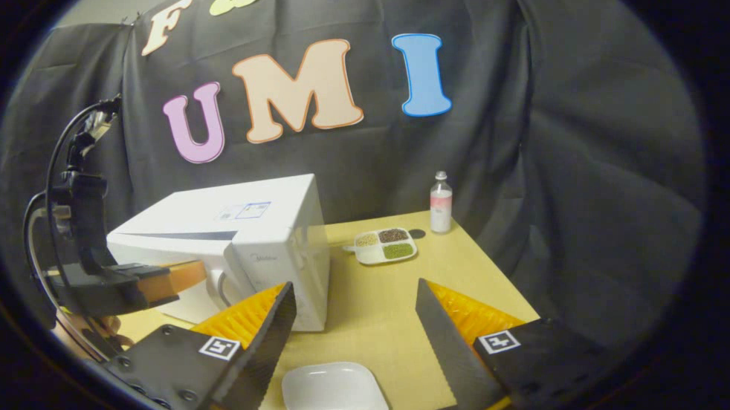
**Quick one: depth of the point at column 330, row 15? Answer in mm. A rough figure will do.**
476 mm or so.

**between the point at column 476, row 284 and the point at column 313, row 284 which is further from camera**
My answer is the point at column 476, row 284.

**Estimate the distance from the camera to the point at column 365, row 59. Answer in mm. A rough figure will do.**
Looks like 551 mm.

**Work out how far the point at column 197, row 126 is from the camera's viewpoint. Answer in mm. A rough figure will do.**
Its depth is about 614 mm.

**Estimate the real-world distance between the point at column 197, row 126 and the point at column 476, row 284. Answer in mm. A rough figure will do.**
They're about 960 mm apart.

